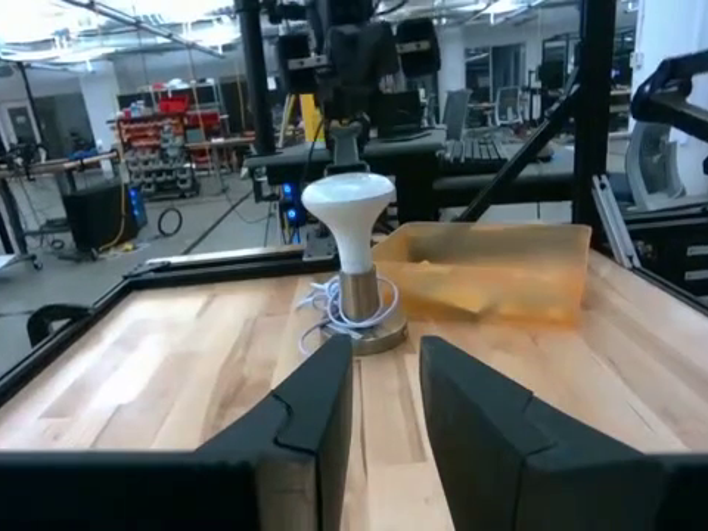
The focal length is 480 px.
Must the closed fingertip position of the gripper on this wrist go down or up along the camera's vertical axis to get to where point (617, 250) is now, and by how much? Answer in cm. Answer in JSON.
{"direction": "up", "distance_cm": 4.3}

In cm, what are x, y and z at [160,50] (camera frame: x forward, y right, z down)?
(423.1, -174.2, -192.4)

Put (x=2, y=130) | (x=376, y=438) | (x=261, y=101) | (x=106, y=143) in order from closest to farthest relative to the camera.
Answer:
(x=376, y=438) < (x=261, y=101) < (x=2, y=130) < (x=106, y=143)

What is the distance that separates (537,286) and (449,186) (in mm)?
552

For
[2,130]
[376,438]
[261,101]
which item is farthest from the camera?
[2,130]

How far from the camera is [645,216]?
782 mm

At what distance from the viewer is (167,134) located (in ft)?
14.014

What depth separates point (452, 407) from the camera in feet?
0.271

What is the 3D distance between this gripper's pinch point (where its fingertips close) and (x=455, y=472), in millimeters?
33

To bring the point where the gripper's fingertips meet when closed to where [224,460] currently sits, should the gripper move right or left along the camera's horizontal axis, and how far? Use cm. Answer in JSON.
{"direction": "left", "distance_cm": 1.7}

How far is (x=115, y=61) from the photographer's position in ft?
13.739

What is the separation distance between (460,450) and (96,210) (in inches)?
162.11

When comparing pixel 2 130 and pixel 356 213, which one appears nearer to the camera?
pixel 356 213

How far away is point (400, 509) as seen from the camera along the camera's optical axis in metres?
0.318

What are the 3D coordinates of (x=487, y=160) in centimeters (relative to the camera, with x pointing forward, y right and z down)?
(106.1, 29.3, -23.2)

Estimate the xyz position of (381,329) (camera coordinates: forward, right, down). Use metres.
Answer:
(0.525, 0.029, 0.070)

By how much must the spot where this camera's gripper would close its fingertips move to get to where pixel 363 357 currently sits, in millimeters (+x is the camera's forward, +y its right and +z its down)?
(393, 2, 77)

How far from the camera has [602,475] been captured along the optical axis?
4.3 centimetres

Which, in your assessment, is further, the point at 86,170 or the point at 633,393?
the point at 86,170

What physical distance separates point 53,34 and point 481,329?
15.634ft

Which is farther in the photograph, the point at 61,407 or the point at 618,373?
the point at 61,407

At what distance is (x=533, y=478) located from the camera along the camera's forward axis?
5.6cm

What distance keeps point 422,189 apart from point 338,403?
3.307 ft

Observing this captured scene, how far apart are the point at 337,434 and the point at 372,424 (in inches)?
13.57

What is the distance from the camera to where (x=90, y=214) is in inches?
141.51

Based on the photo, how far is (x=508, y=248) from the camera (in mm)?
673

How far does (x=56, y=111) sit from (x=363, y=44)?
15.131 feet
